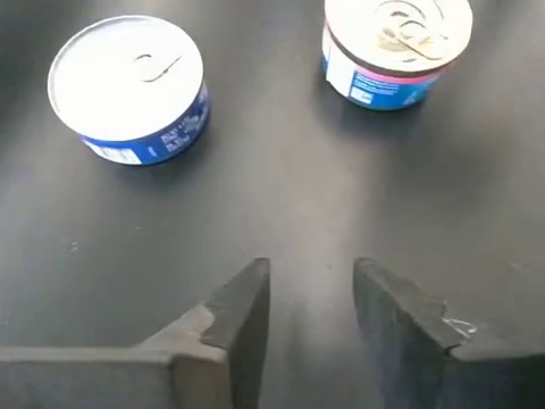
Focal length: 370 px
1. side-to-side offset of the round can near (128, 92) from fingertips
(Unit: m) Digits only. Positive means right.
-0.096
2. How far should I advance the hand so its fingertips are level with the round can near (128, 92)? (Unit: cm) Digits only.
12.0
